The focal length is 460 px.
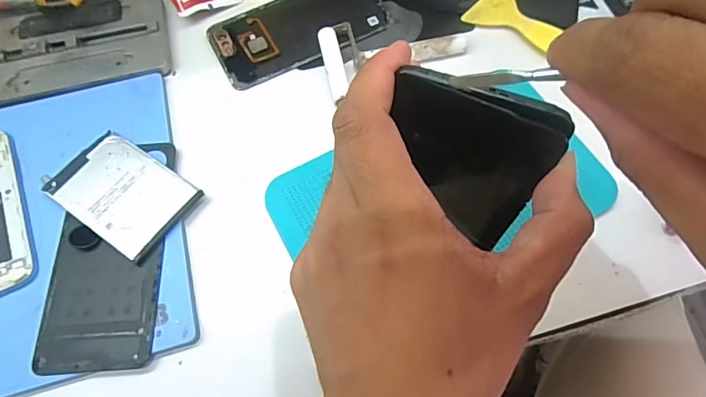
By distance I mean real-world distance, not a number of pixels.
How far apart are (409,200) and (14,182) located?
0.32 metres

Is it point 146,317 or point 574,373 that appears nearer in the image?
point 146,317

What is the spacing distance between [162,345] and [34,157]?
17.9 cm

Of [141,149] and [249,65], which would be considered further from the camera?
[249,65]

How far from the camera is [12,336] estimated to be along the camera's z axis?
0.30 m

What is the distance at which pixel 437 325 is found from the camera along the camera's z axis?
0.507 feet

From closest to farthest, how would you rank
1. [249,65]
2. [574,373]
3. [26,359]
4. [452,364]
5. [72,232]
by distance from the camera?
1. [452,364]
2. [26,359]
3. [72,232]
4. [249,65]
5. [574,373]

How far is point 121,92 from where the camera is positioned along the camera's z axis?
37.1cm

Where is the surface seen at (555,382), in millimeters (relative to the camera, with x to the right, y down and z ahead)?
(220, 199, 499)

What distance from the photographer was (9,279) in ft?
1.01

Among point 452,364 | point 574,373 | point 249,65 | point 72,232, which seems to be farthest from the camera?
point 574,373

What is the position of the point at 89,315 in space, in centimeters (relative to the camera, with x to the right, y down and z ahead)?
(-16.9, 7.5, 30.2)

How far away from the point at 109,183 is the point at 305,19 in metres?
0.21

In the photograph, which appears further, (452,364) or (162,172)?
(162,172)

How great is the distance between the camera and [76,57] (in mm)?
383

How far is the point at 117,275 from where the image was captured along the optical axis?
1.019ft

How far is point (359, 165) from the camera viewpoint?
159 millimetres

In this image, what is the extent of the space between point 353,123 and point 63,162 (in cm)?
28.4

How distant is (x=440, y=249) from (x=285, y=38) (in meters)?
0.30

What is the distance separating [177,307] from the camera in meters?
0.30

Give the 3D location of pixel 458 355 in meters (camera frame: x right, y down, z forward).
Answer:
(0.036, 0.053, 0.157)

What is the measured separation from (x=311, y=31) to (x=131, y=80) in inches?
5.96

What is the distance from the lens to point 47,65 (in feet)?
1.25
